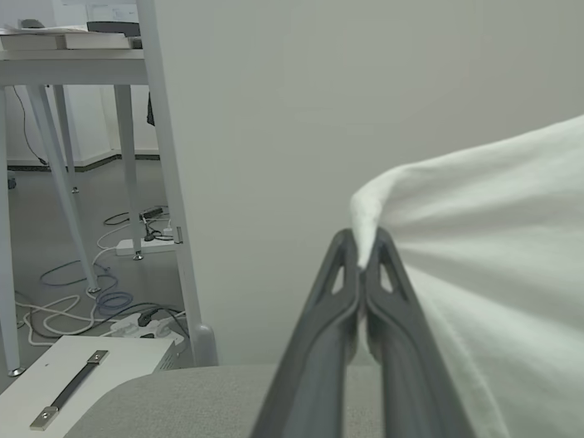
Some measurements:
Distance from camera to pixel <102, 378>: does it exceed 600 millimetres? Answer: Yes.
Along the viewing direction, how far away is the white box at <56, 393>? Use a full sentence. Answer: From the viewpoint of this photo, the white box at <56, 393> is 79.7 centimetres away.
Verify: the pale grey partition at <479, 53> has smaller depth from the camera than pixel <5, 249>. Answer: Yes.
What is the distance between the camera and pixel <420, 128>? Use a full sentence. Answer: The distance from the camera to pixel <420, 128> is 59.3 centimetres.
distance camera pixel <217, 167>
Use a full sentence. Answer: From the viewpoint of this photo, pixel <217, 167> is 69.1 centimetres away.
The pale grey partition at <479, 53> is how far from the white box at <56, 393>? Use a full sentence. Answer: The actual distance between the white box at <56, 393> and the pale grey partition at <479, 53> is close to 93.0 centimetres.
